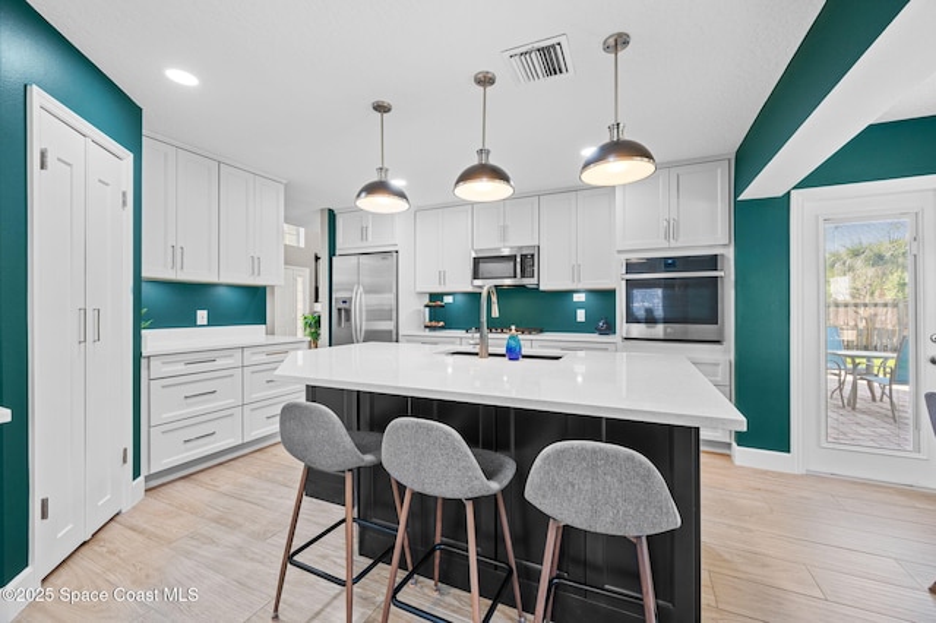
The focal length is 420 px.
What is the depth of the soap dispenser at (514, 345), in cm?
240.8
